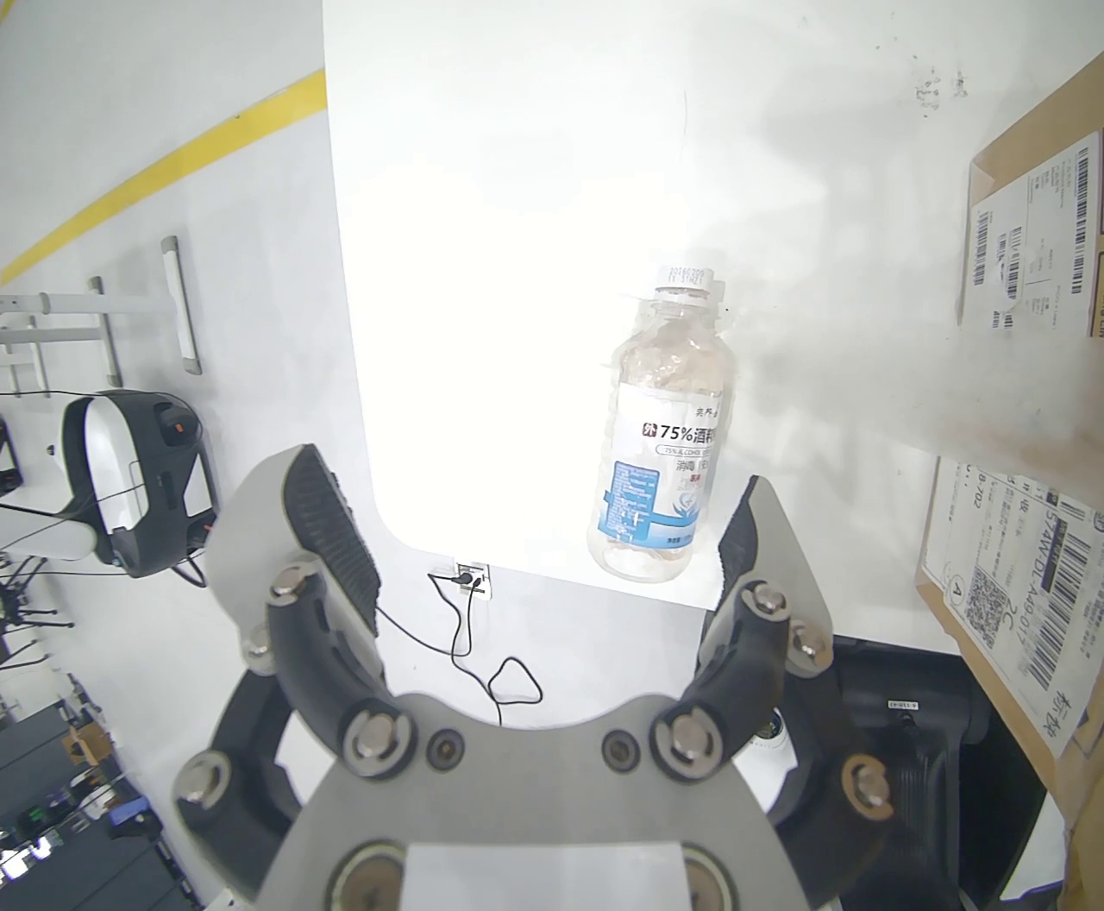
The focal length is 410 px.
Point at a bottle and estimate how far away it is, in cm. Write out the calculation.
Position in the image: (673, 371)
Endpoints: (640, 580), (687, 266)
Apparent span = sqrt((687 - 640)**2 + (580 - 266)**2) = 317 px
Real span ~ 17.7 cm
Depth = focal length * real span / apparent span = 410 * 17.7 / 317 = 22.9 cm
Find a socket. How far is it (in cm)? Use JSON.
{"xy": [485, 587], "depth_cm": 114.0}
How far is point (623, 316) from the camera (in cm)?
26.9
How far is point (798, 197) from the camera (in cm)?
21.6
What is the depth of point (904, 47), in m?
0.177
